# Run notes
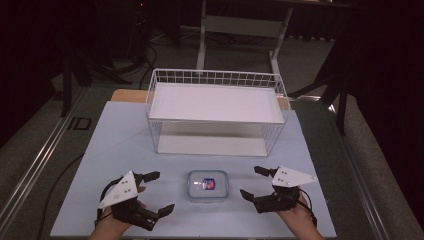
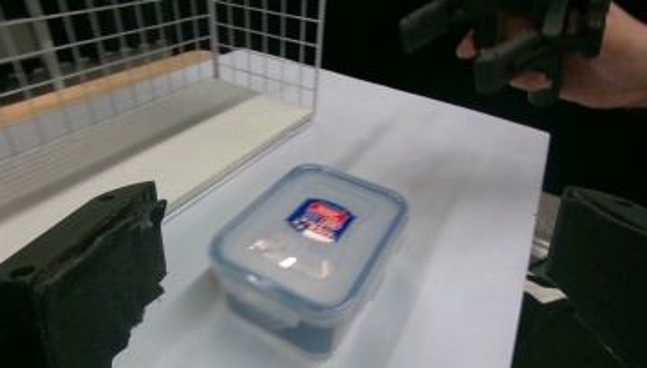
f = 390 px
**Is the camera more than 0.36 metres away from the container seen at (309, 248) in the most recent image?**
no

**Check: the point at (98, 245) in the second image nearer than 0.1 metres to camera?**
yes

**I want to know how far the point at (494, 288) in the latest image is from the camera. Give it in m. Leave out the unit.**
0.284

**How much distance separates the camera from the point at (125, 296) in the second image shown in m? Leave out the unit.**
0.075

